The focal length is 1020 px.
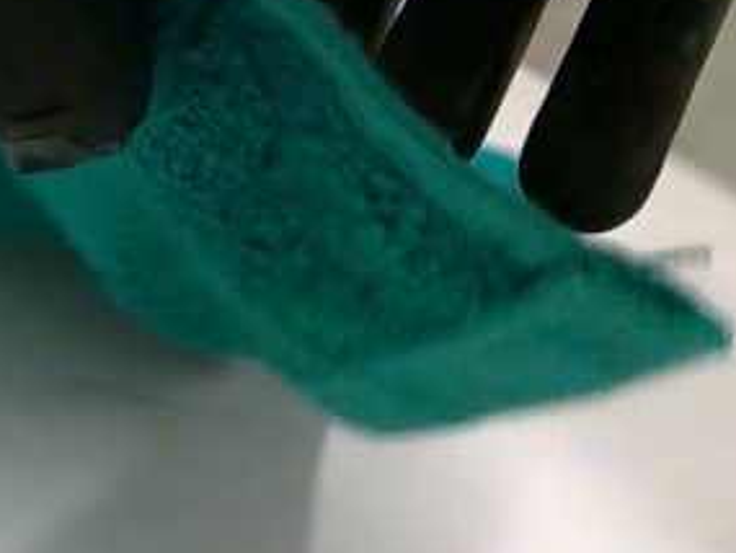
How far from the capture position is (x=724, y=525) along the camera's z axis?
0.362 m

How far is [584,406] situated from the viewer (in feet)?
1.250

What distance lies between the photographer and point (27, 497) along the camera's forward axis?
9.37 inches

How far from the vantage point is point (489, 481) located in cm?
32.3

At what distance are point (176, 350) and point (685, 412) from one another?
0.700 feet

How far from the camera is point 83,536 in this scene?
23.8 cm

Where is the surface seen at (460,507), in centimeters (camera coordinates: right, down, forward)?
(2.7, 6.7, 30.8)

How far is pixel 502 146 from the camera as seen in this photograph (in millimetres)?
562

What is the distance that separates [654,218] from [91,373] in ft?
1.275

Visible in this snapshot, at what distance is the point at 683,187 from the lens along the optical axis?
0.653 metres

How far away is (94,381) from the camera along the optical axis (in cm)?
27.5

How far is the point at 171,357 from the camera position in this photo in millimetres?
298

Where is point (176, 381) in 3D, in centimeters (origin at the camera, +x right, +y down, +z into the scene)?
(-5.5, 3.0, 29.2)

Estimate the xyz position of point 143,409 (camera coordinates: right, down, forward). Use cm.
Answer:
(-6.1, 3.6, 27.7)

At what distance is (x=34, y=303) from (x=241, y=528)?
0.087 metres
